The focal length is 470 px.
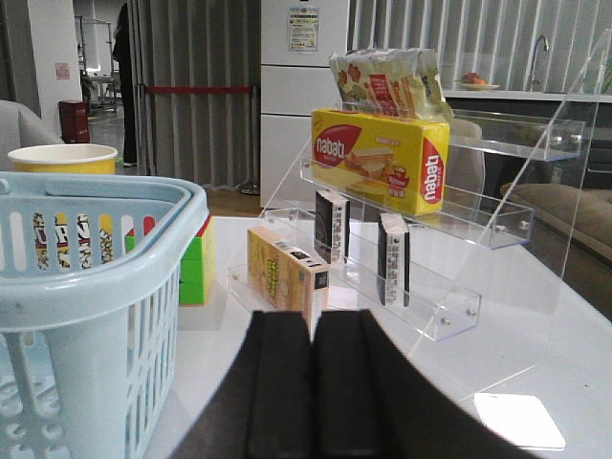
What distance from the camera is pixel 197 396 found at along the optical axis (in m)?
0.421

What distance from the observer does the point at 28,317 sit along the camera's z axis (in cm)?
20.7

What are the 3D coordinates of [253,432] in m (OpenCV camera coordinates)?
(-0.008, 0.033, 0.073)

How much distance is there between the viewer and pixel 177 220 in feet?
1.016

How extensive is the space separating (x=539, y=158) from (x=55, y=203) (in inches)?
16.16

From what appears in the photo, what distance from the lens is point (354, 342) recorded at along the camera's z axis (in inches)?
4.00

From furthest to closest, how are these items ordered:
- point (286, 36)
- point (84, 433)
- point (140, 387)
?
point (286, 36) > point (140, 387) > point (84, 433)

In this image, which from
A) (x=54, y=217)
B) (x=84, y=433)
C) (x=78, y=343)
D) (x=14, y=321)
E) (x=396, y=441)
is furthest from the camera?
(x=54, y=217)

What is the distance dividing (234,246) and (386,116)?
35.2cm

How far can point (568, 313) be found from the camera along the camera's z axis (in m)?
0.594

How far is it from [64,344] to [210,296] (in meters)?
0.376

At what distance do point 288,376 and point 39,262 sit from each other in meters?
0.404

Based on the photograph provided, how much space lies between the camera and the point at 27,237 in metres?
0.415

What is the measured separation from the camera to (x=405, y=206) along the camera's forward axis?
0.479 meters

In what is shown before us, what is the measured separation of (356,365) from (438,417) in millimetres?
22

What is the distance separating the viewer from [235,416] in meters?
0.077

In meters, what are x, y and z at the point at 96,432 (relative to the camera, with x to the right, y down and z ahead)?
(-0.116, 0.120, 0.266)

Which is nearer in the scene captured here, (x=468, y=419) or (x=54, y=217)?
(x=468, y=419)

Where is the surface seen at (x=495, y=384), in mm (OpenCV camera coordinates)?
(183, 159, 452)

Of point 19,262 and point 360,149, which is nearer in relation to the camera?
point 19,262

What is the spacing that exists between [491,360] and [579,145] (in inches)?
9.03

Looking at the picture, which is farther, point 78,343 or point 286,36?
point 286,36

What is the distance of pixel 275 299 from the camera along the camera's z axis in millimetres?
552
